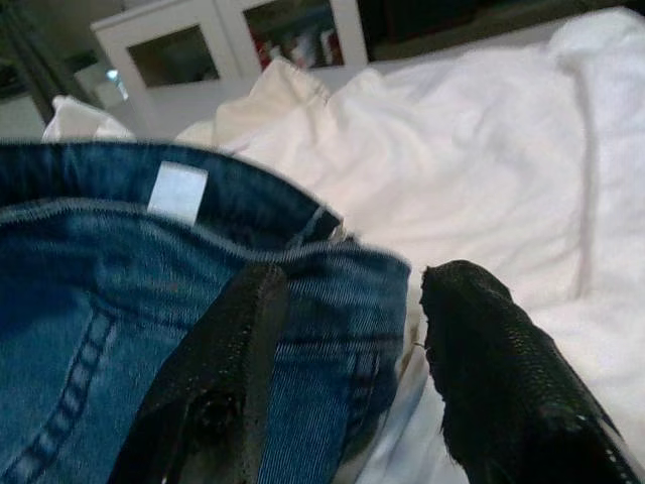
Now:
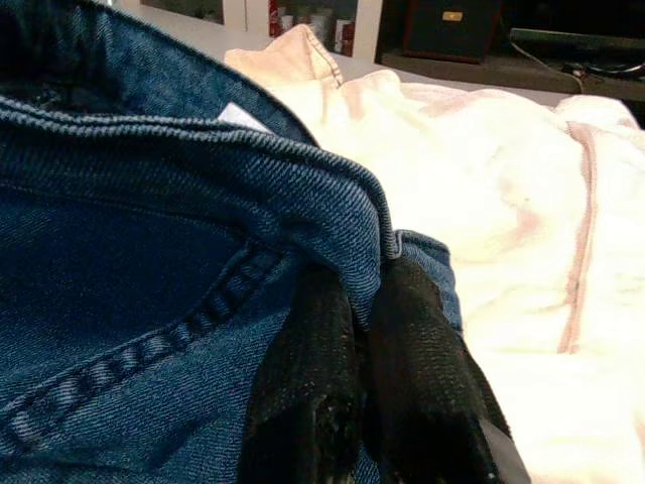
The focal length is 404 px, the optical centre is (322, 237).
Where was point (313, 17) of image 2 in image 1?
[298, 39]
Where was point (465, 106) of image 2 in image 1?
[448, 79]
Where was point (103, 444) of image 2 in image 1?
out of view
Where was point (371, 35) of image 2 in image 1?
[355, 37]
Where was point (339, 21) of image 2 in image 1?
[323, 34]
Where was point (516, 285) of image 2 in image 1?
[523, 243]
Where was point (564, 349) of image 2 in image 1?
[578, 295]
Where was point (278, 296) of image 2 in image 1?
hidden
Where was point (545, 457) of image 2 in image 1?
hidden
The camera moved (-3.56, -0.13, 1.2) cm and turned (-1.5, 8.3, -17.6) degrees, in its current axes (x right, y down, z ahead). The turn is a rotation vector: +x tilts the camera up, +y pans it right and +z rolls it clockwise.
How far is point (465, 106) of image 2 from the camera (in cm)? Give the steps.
Match in image 1: (448, 79)
Lens distortion: small
Corrected for the turn = (448, 79) rotated by (1.5, -8.3, 17.6) degrees = (429, 109)
Disparity in x = 429 - 465 = -36 px
Pixels from centre = 429 - 322 = 107 px
Depth = (focal length * move right - pixels from centre * move ahead) / disparity = (404 * (-3.56) - 107 * 1.2) / (-36) = (-1438.24 - 128.4) / (-36) = -1566.64 / (-36) = 43.5 cm
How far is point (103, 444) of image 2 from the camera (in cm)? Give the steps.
Match in image 1: out of view, so can't triangulate
Estimated depth: about 9.1 cm
